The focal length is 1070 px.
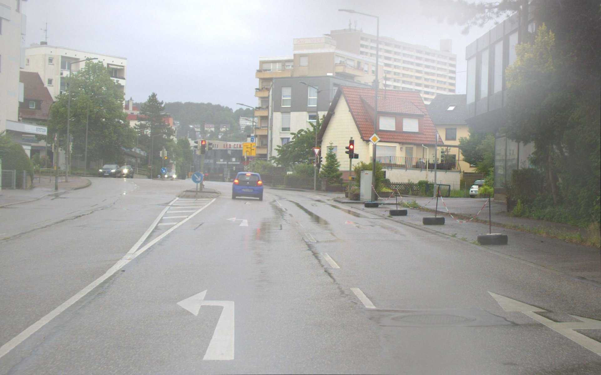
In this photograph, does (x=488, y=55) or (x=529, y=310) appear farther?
(x=488, y=55)

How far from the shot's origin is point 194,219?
98.6 feet

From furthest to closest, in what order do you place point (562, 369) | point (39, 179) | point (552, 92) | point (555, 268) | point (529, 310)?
point (39, 179)
point (552, 92)
point (555, 268)
point (529, 310)
point (562, 369)

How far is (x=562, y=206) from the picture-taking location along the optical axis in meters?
33.2

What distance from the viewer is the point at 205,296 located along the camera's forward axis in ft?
41.5

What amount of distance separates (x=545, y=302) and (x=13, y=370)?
21.9 feet

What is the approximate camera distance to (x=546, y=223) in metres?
29.1

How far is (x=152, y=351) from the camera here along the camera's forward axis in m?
8.83

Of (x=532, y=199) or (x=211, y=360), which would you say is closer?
(x=211, y=360)

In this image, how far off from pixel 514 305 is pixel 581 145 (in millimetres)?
20399

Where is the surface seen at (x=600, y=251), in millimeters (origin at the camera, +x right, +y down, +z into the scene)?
(5680, 1264, 20159)

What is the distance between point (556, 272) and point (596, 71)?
354 inches

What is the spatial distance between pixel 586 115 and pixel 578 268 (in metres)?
10.1

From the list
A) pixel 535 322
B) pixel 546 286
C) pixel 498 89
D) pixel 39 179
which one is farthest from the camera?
pixel 39 179

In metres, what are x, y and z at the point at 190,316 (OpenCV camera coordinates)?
(-1.11, 1.34, 10.96)

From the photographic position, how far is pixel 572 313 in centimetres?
1135

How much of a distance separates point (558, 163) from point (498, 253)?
43.1 ft

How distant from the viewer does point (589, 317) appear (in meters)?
11.1

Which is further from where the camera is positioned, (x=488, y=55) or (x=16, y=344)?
(x=488, y=55)

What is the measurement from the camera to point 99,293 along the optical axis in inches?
496

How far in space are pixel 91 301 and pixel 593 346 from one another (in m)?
5.58

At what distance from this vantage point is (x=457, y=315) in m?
11.3

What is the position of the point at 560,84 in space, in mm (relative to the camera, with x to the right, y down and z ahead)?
(7297, -2734, 29840)
